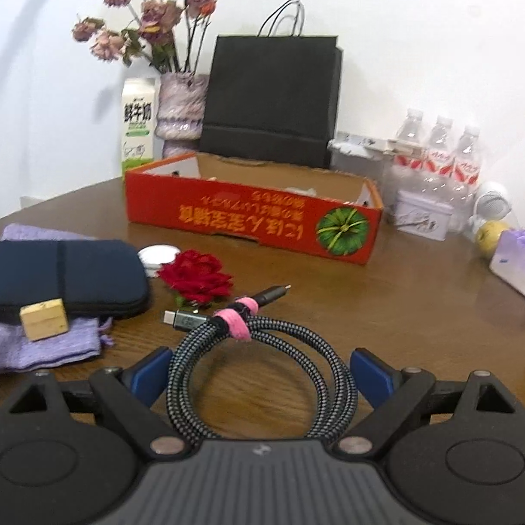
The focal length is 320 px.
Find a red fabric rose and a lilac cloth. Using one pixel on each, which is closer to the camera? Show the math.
Red fabric rose: pixel (193, 275), depth ≈ 24.4 cm
Lilac cloth: pixel (10, 351), depth ≈ 15.6 cm
Depths: 15.6 < 24.4
Closer to the camera: lilac cloth
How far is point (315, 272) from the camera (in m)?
0.330
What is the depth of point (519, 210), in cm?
51.5
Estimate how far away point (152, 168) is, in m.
0.431
